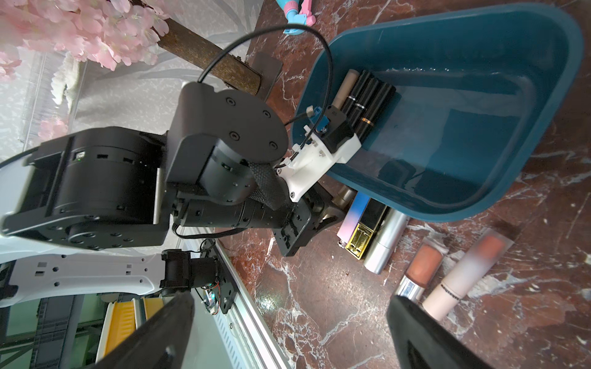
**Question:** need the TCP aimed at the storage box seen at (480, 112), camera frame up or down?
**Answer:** up

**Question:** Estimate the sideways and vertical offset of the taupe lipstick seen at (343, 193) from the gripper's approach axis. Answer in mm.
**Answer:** 75 mm to the right, 50 mm down

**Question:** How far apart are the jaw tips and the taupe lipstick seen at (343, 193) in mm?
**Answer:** 212 mm

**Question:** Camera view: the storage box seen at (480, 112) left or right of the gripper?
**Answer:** right

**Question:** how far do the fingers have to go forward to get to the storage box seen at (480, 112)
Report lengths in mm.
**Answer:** 154 mm

